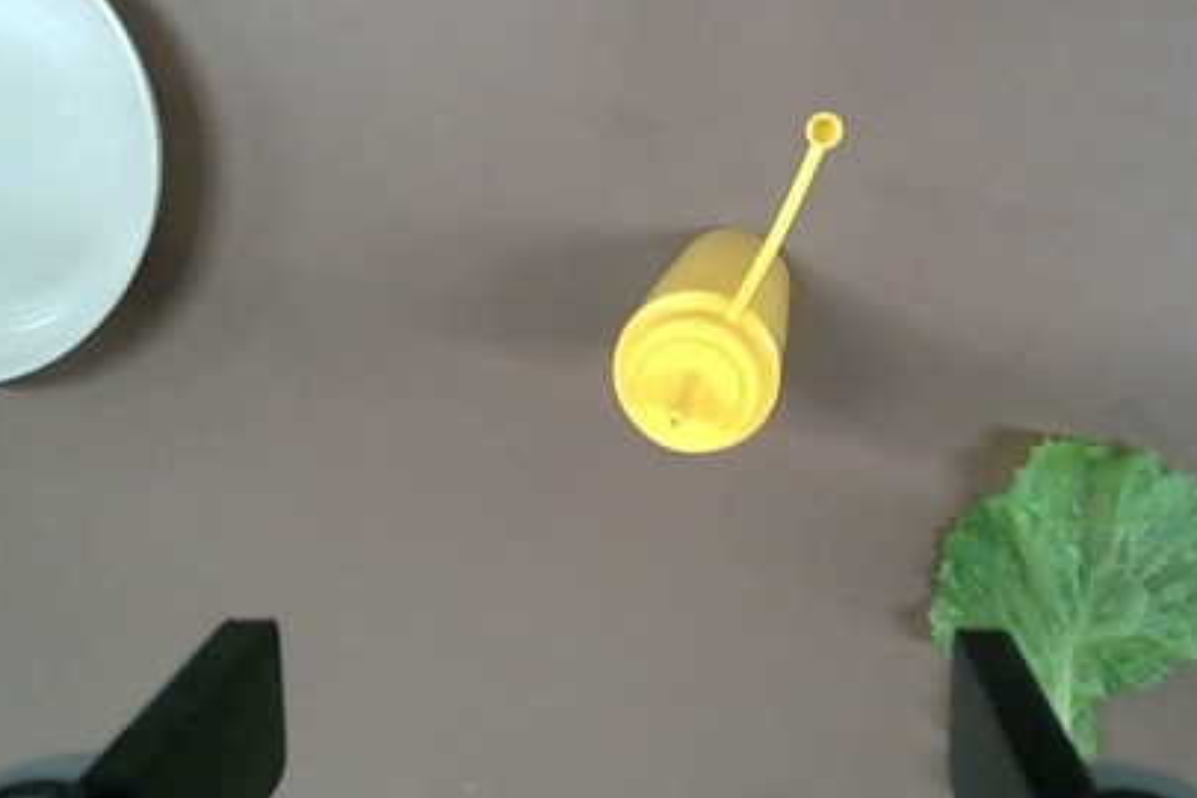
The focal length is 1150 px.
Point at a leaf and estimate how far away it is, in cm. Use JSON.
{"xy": [1103, 560], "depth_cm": 44.5}
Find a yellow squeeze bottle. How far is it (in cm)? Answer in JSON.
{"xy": [698, 353], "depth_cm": 31.0}
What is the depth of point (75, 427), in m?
0.50
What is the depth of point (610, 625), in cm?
48.7
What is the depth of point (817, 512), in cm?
47.2
